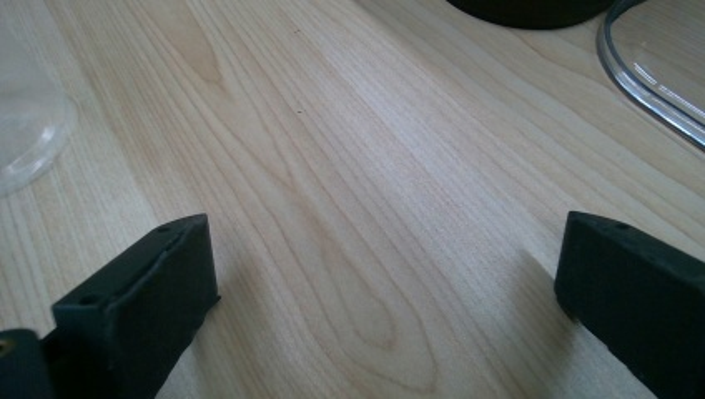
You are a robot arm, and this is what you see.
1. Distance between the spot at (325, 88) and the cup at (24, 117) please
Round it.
~10 centimeters
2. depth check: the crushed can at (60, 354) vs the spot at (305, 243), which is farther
The camera can't see the crushed can from here.
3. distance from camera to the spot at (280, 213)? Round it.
~11 centimeters
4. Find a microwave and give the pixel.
I can't see the microwave here.
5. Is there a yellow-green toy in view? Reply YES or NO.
NO
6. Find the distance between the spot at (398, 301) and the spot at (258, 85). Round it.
~9 centimeters
